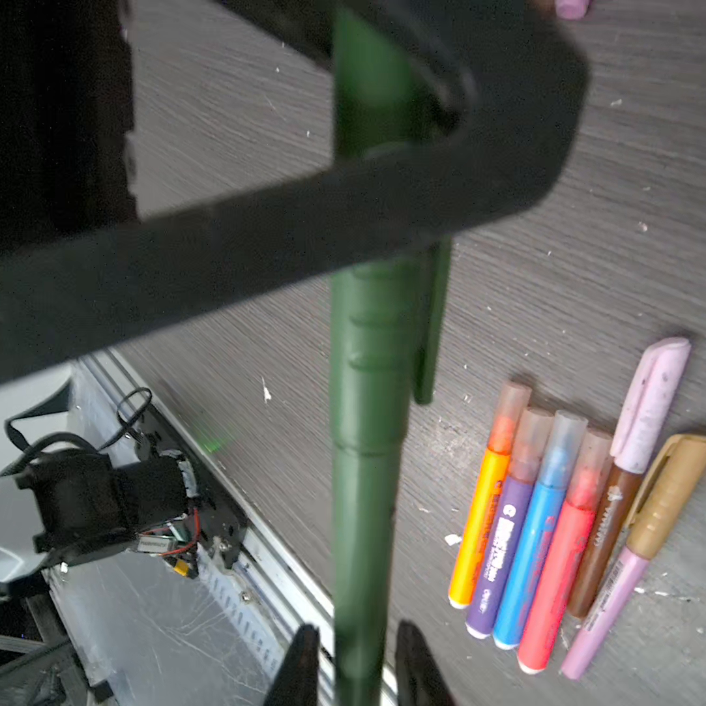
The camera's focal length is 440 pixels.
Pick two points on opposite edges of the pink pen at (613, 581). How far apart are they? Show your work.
True span ≈ 13.7 cm
Opposite edges: (562, 674), (696, 435)
Apparent span = √((696 - 562)² + (674 - 435)²) = 274 px
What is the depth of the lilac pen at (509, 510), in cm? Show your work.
True span ≈ 13.1 cm
Opposite edges: (474, 635), (539, 409)
Apparent span = √((539 - 474)² + (635 - 409)²) = 235 px
Depth = focal length × true span / apparent span = 440 × 13.1 / 235 = 24.5 cm
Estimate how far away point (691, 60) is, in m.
0.179
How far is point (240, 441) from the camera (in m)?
0.408
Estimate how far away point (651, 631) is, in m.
0.213
